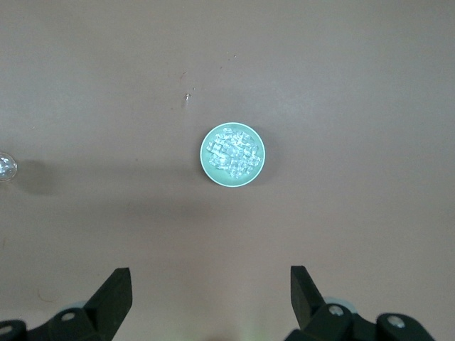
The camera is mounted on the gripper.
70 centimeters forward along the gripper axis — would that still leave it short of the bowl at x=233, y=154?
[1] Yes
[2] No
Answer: 2
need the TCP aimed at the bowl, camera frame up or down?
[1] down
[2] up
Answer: 2
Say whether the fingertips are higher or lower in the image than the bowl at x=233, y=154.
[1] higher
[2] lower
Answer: 2
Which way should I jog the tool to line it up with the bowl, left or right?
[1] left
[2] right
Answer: 2
